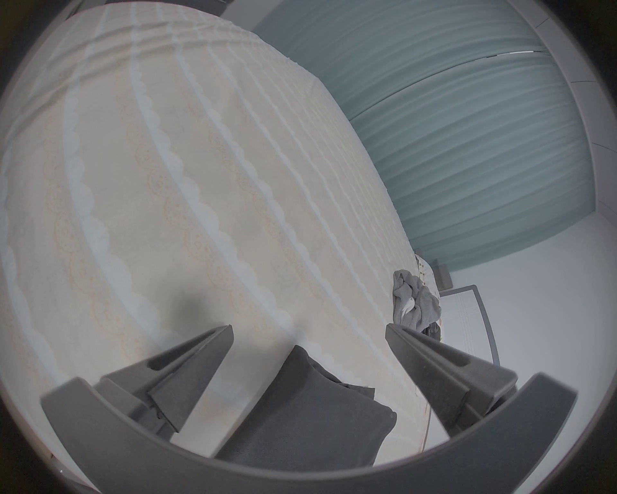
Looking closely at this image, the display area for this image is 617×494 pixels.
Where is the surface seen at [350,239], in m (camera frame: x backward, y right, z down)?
(-0.310, 0.080, -0.014)

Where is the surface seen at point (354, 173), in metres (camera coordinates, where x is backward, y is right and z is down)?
(-0.491, 0.148, -0.232)

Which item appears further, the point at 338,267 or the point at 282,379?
the point at 338,267

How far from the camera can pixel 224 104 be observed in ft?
0.534

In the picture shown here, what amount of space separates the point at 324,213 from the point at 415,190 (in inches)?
53.67

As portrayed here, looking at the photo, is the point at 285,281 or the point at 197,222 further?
the point at 285,281

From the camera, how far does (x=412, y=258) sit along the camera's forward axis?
1.006 m

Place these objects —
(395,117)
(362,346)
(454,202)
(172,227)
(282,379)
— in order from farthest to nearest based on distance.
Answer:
(454,202), (395,117), (362,346), (282,379), (172,227)

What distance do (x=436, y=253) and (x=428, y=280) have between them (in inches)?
24.70

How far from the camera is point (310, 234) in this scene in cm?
22.1

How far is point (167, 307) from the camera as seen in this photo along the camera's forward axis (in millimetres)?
84

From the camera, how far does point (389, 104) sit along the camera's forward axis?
3.159ft

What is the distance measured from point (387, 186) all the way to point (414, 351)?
4.979 ft

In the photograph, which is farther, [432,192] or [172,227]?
[432,192]

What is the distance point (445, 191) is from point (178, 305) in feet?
5.457

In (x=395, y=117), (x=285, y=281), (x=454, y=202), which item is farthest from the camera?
(x=454, y=202)

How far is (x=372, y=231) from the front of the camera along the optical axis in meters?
0.440

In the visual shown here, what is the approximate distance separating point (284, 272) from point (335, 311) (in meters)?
0.095

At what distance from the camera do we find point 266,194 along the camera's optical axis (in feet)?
0.592

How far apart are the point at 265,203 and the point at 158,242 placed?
0.368 ft

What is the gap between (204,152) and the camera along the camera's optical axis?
133 mm

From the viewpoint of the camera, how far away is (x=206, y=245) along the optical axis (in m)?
0.117

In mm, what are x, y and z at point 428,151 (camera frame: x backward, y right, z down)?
(-1018, 951, -750)
